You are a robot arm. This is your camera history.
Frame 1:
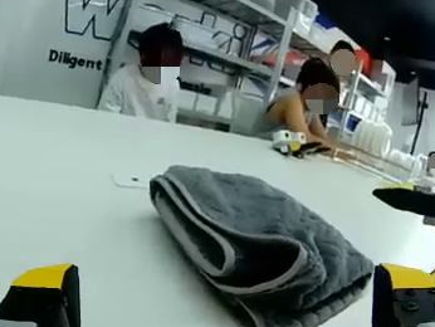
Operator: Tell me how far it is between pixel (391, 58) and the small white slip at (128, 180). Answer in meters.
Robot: Approximately 5.9 m
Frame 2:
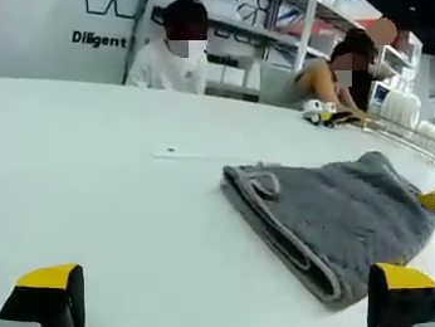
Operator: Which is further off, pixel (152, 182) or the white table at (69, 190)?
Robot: Pixel (152, 182)
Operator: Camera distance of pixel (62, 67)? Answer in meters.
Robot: Approximately 2.0 m
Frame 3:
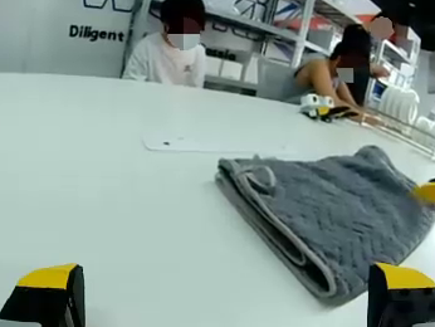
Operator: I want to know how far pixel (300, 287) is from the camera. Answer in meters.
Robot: Approximately 0.2 m
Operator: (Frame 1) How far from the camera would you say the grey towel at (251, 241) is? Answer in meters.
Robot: Approximately 0.2 m
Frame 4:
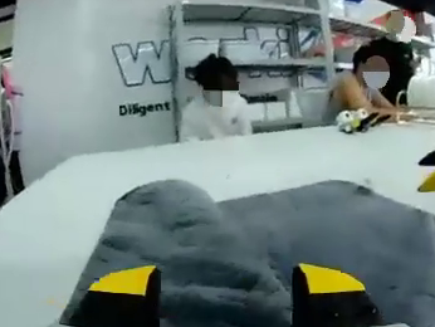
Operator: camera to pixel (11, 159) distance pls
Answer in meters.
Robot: Approximately 2.0 m
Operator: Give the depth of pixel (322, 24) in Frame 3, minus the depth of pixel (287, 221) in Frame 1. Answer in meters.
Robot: 2.8 m
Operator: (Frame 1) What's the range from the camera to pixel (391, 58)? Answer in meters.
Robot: Approximately 4.4 m
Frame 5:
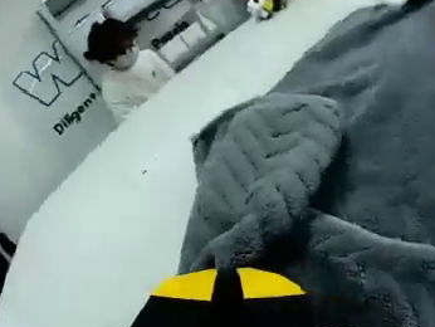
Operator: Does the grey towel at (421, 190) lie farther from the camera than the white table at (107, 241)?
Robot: No
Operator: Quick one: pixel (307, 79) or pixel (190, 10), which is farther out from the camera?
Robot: Pixel (190, 10)
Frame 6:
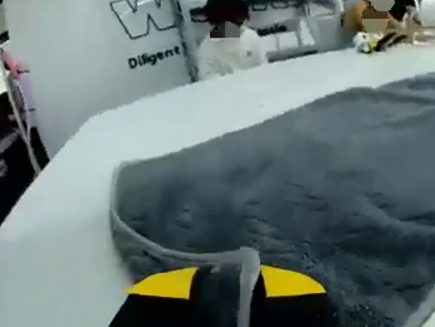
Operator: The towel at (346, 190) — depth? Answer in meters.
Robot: Approximately 0.2 m
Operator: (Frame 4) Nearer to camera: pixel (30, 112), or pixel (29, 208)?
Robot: Pixel (29, 208)
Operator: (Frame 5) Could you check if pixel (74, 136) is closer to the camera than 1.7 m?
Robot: No
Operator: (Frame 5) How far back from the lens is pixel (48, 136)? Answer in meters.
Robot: Approximately 2.2 m
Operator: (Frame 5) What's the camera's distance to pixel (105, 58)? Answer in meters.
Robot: Approximately 1.1 m
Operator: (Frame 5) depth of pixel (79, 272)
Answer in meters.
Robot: Approximately 0.3 m
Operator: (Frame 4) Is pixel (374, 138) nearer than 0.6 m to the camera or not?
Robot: No
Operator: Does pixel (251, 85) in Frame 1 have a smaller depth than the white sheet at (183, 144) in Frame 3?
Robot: No
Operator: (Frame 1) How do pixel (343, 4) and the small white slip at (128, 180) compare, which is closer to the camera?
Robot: The small white slip at (128, 180)
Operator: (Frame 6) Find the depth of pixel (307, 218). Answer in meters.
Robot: Approximately 0.2 m
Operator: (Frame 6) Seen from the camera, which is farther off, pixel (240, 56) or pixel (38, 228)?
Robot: Pixel (240, 56)
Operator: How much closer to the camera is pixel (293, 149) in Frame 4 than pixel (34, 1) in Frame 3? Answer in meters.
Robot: 0.8 m
